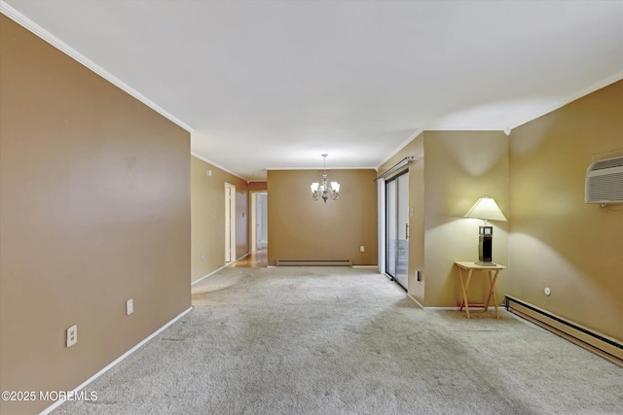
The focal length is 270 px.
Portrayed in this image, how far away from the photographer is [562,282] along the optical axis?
279 cm

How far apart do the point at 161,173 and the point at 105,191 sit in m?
0.82

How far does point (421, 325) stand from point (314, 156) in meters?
3.49

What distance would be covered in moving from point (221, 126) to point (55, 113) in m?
1.86

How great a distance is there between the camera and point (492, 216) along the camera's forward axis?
10.6 feet

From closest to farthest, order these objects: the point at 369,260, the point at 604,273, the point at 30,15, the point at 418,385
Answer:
1. the point at 30,15
2. the point at 418,385
3. the point at 604,273
4. the point at 369,260

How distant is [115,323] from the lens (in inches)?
90.0

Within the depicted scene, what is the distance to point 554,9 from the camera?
4.92 feet

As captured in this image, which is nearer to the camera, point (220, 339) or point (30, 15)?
point (30, 15)

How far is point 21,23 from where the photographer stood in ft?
5.13

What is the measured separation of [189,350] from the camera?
254cm

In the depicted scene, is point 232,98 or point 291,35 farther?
point 232,98

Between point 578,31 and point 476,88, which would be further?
point 476,88

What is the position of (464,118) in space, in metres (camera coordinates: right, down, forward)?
(1.81, -1.06, 3.24)

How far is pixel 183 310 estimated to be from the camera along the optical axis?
341cm

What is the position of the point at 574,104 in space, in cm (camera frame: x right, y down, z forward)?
(256, -100, 267)

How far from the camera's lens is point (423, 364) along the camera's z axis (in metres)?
2.28

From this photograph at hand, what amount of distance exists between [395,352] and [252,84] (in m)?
2.68

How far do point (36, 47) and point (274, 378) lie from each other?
2.69 metres

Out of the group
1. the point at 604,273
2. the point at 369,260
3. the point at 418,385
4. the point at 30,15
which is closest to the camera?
the point at 30,15

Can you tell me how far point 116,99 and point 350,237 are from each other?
17.4 ft

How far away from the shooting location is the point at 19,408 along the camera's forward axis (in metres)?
1.55

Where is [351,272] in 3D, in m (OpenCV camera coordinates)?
(0.88, 1.42, 5.98)
